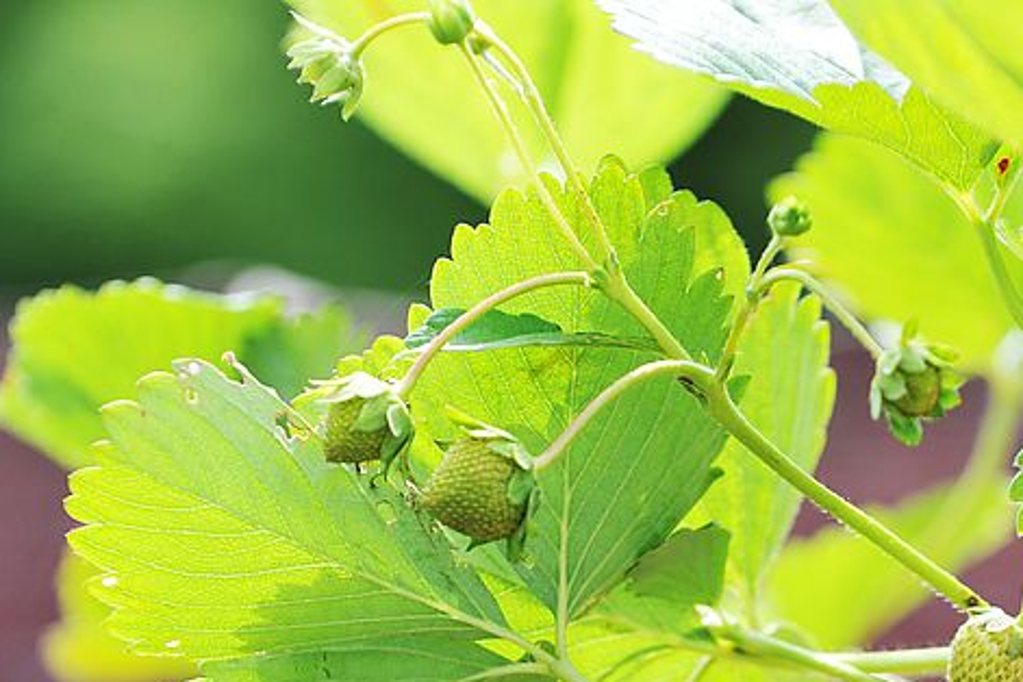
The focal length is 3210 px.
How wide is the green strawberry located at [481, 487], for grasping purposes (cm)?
1.4
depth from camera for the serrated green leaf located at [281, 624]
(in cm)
50.3
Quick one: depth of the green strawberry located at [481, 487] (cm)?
46.5
